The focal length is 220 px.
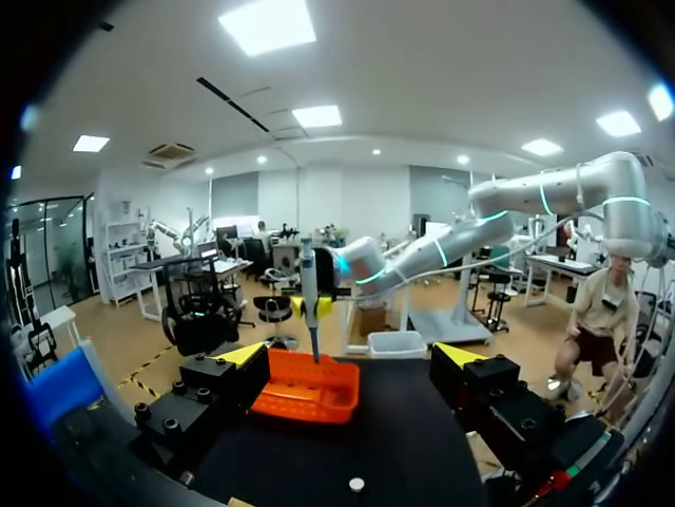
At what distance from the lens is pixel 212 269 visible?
1.452 meters

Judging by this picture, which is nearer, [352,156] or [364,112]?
[364,112]

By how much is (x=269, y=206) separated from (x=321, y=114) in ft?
10.403

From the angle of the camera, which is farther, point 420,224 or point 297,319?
point 420,224

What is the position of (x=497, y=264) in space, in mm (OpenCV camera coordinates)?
(1672, 2, 2115)

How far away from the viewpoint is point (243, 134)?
9.305 feet

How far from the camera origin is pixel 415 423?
367 mm

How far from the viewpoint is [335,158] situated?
14.830 ft

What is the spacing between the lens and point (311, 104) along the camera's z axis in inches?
86.68

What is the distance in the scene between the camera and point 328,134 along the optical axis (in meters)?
3.281

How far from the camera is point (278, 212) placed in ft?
16.912

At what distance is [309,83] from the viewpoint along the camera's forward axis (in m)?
1.740

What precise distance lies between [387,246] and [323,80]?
2.675m

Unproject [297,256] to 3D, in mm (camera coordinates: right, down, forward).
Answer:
(-903, -148, 3971)

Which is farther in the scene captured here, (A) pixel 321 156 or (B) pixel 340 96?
(A) pixel 321 156

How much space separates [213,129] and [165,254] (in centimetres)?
300.8

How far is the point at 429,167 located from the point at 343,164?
211.6 cm
